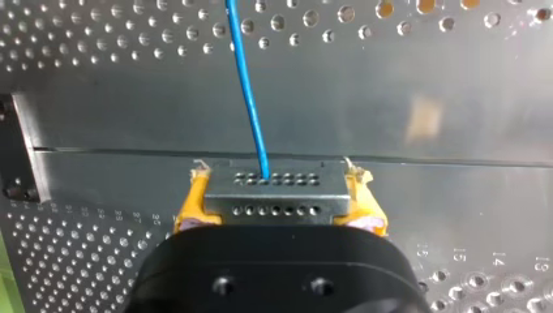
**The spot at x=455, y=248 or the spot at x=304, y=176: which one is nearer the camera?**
the spot at x=304, y=176

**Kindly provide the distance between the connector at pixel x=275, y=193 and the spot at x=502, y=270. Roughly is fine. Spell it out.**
seventeen centimetres

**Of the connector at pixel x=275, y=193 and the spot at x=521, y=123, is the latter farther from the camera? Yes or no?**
yes

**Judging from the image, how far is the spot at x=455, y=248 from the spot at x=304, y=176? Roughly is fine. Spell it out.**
fourteen centimetres

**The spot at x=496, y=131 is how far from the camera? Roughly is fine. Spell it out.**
twenty centimetres

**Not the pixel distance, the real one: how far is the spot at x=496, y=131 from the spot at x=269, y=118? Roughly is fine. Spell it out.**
thirteen centimetres

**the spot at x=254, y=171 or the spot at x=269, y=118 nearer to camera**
the spot at x=254, y=171

